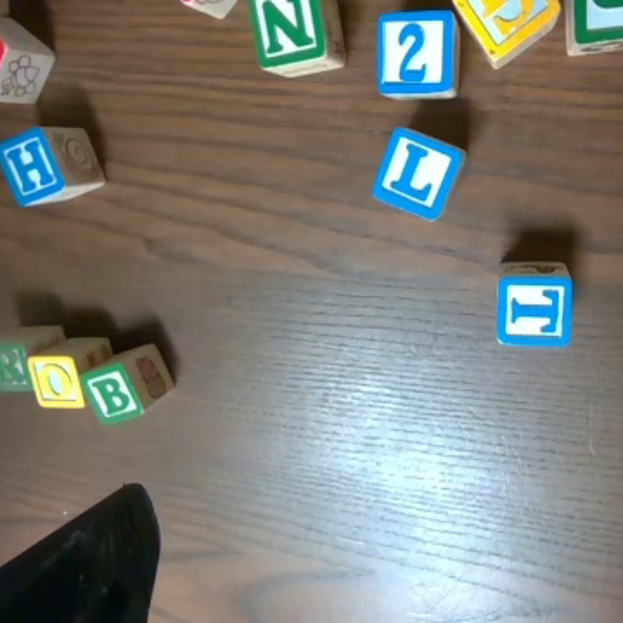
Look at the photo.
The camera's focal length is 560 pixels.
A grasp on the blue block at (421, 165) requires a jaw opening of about 3.1 cm.
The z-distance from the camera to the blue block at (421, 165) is 22.8 cm.
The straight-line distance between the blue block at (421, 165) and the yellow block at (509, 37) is 5.7 cm.
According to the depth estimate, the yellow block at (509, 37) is 20.9 cm from the camera.
